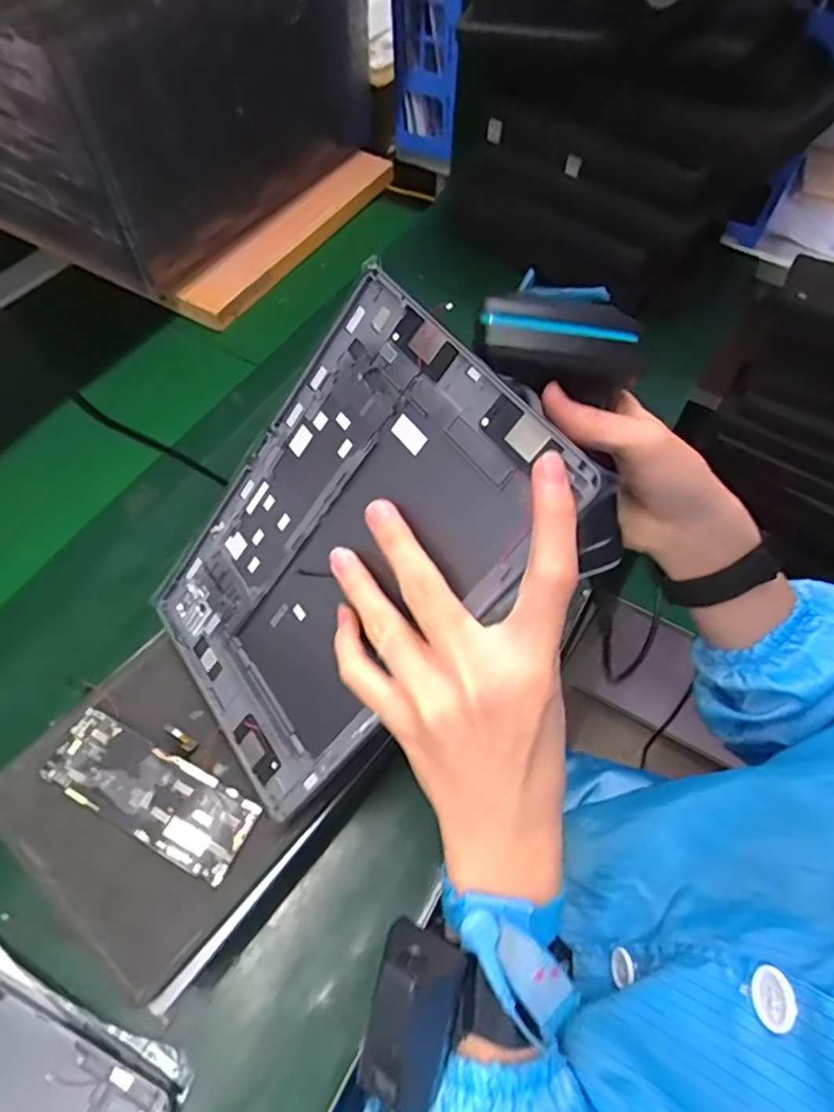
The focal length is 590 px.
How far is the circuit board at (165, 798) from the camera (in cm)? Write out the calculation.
Opposite edges: (63, 737), (240, 849)
Actual span ~ 12.0 cm
Apparent span = sqrt((240 - 63)**2 + (849 - 737)**2) = 209 px
Distance from the camera = focal length * actual span / apparent span = 590 * 12.0 / 209 = 33.9 cm
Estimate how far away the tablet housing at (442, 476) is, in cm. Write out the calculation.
Opposite edges: (528, 401), (224, 737)
Actual span ~ 24.2 cm
Apparent span = sqrt((528 - 224)**2 + (737 - 401)**2) = 453 px
Distance from the camera = focal length * actual span / apparent span = 590 * 24.2 / 453 = 31.5 cm
